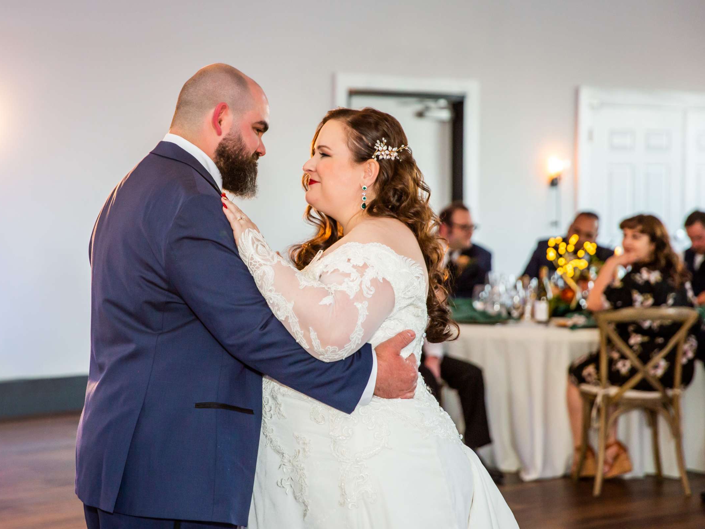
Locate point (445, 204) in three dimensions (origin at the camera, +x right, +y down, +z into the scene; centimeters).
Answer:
(102, -66, 838)

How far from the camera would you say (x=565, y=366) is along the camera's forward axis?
4561 millimetres

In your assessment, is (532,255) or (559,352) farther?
(532,255)

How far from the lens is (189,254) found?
1588 mm

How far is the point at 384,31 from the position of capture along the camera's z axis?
7.45 metres

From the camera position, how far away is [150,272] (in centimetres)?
163

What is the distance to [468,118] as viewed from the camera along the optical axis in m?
7.82

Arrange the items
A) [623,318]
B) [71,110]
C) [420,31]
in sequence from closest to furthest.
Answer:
[623,318], [71,110], [420,31]

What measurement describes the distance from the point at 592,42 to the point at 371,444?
24.2 feet

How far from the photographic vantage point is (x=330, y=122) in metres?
2.11

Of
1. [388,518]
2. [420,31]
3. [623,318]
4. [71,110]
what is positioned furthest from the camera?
[420,31]

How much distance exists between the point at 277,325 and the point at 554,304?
3.61 metres

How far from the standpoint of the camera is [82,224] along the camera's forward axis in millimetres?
6417

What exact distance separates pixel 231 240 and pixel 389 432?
2.08 feet

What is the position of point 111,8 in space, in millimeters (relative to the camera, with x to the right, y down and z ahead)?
(-2049, -2174, 6492)

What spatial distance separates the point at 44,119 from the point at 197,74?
495cm

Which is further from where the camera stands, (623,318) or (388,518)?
(623,318)

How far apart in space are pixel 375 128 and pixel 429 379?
8.26ft

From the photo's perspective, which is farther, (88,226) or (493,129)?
(493,129)

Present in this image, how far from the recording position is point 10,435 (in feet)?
17.9

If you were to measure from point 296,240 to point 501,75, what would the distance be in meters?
2.75

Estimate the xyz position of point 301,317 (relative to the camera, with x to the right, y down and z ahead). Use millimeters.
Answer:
(-112, 117, 1678)

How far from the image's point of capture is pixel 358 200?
213 cm
